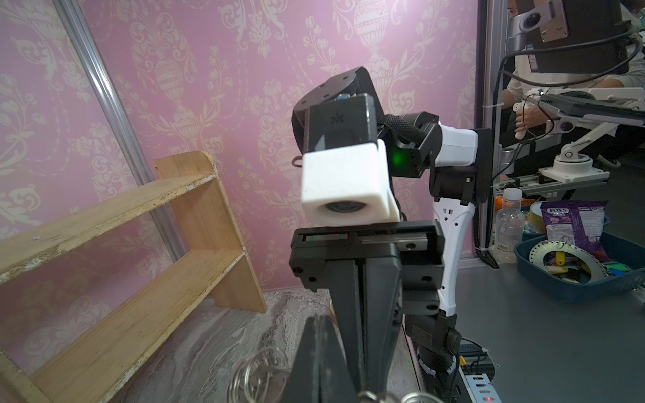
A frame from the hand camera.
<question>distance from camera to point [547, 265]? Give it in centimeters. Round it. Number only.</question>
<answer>60</answer>
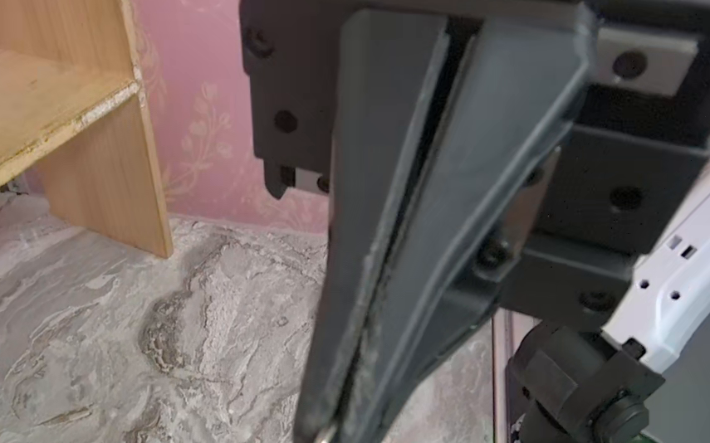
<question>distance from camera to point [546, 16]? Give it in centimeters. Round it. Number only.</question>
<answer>11</answer>
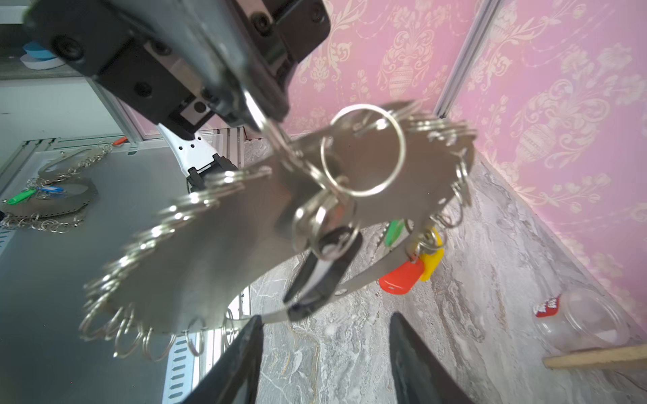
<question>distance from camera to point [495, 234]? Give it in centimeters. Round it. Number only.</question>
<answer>54</answer>
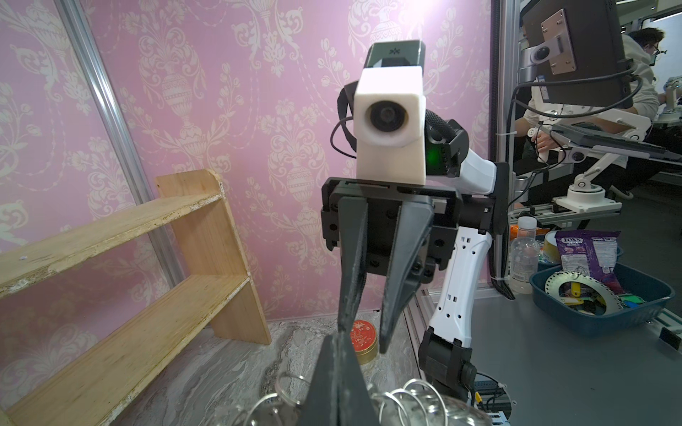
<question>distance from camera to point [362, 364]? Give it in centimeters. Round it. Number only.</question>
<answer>58</answer>
